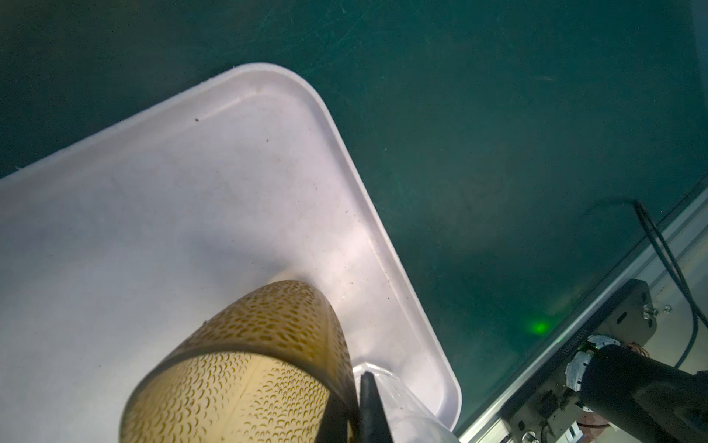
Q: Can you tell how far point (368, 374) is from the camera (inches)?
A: approx. 4.1 in
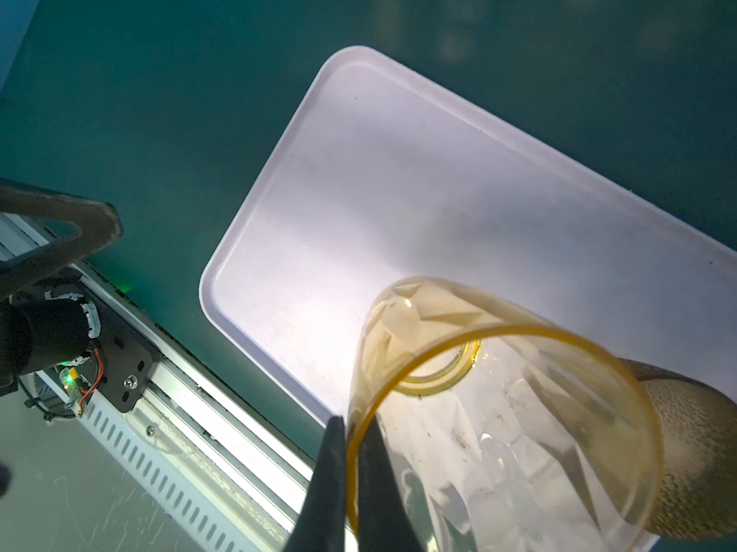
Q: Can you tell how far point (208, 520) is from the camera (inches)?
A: approx. 11.9 in
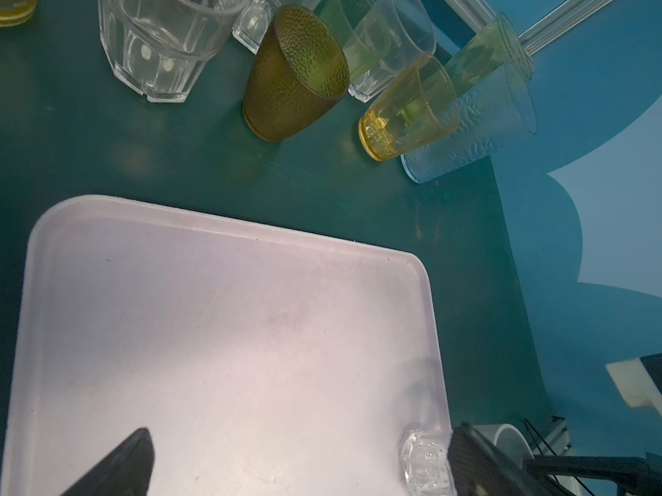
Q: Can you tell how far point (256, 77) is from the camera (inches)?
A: approx. 9.3 in
